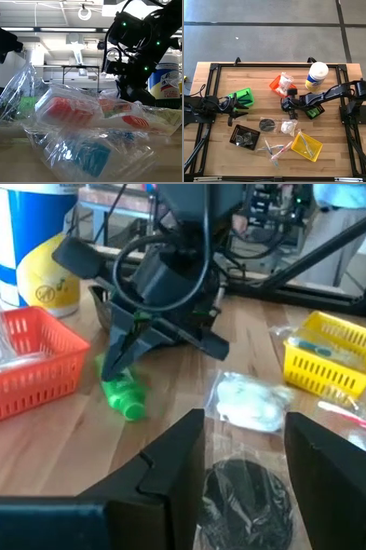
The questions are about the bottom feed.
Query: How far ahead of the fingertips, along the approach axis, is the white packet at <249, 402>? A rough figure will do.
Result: 0.24 metres.
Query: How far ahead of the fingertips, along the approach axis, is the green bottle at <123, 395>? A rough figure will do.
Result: 0.22 metres.
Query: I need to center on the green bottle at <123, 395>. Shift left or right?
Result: Left.
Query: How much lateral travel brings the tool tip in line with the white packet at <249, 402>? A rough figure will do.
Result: 0.03 metres right.
